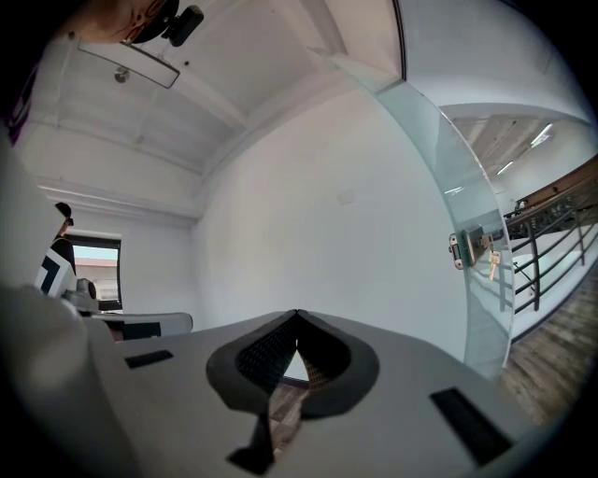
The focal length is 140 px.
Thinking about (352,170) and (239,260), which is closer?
(352,170)

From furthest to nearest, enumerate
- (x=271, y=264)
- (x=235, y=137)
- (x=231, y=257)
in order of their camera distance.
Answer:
(x=235, y=137) > (x=231, y=257) > (x=271, y=264)

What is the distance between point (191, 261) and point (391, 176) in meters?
2.602

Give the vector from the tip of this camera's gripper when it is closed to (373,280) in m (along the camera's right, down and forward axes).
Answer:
(0.458, 0.184, 0.674)

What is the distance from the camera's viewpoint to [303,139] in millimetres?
1088

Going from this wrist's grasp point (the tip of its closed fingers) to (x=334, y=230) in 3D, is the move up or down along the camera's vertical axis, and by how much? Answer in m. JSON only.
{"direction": "up", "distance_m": 0.129}

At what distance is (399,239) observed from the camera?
2.399ft

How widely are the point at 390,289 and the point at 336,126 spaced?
4.212 ft

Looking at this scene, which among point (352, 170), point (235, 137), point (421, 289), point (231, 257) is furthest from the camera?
point (235, 137)

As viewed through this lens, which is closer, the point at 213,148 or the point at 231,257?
the point at 231,257

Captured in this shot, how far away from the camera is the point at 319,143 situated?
1.015 metres

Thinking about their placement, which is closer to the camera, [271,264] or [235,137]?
[271,264]

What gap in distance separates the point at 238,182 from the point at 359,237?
1.349 meters

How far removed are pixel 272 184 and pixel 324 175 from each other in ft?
1.571

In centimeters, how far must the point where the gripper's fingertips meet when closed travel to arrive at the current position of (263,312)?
120.8

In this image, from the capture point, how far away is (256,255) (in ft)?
3.954

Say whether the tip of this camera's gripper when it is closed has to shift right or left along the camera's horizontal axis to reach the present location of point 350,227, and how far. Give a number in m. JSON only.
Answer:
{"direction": "right", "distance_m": 0.340}

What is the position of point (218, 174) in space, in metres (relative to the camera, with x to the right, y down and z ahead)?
(-1.110, -0.931, 1.675)

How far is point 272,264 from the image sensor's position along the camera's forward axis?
3.676ft

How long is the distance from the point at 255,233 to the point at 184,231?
156.0cm

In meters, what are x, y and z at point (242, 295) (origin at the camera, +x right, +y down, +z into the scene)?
(-0.544, 0.520, 1.256)

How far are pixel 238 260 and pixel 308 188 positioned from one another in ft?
3.069

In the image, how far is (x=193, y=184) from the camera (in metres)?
2.041

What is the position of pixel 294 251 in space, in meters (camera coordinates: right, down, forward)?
(-0.030, 0.074, 1.035)

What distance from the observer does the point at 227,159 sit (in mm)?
1788

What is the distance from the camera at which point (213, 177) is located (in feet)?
5.711

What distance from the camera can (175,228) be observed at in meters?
1.742
